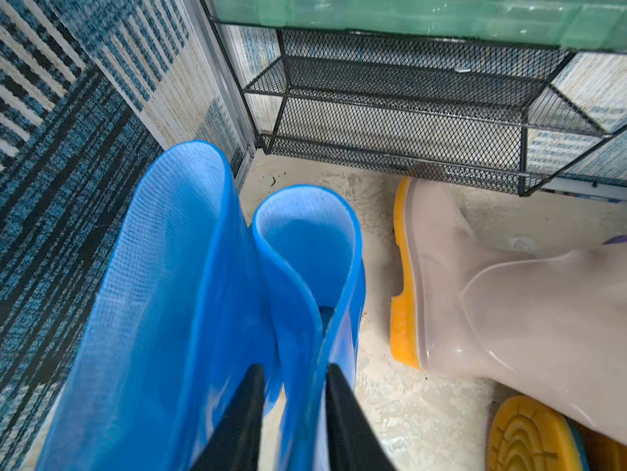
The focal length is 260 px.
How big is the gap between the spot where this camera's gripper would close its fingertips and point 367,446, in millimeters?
36

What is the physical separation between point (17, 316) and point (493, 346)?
0.404 m

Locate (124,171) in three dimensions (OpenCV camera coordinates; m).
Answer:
(-0.201, -0.063, 0.264)

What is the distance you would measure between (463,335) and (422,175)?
175 mm

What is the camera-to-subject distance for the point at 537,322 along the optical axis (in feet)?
0.750

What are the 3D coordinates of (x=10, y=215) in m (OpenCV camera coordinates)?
(-0.225, -0.014, 0.179)

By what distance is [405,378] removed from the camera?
0.319m

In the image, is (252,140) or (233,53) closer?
(233,53)

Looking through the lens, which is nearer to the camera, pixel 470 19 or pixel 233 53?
pixel 470 19

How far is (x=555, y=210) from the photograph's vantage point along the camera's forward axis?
390 mm

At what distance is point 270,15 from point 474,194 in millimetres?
367

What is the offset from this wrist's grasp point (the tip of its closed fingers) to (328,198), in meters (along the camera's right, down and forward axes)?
(0.013, -0.065, 0.032)

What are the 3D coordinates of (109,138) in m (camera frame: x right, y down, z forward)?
(-0.199, -0.088, 0.241)

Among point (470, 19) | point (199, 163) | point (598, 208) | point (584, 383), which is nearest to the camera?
point (199, 163)

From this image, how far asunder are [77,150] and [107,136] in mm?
32

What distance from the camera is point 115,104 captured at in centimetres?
23.8

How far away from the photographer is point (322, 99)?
38.9cm

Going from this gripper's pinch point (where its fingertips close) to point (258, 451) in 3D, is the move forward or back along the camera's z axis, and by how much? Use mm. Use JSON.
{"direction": "back", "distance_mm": 32}

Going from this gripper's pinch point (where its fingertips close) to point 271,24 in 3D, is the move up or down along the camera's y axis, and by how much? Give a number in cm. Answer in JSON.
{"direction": "up", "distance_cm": 18.0}

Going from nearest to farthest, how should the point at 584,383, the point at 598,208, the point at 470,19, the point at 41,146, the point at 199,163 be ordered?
the point at 199,163 → the point at 470,19 → the point at 41,146 → the point at 584,383 → the point at 598,208

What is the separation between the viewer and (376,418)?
1.003ft

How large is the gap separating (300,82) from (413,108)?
16.4 centimetres

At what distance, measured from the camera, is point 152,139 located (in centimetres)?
29.0

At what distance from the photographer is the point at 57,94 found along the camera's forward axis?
7.54 inches

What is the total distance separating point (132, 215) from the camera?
12.3 cm

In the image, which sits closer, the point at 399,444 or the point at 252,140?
the point at 399,444

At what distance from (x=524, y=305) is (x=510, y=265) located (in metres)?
0.036
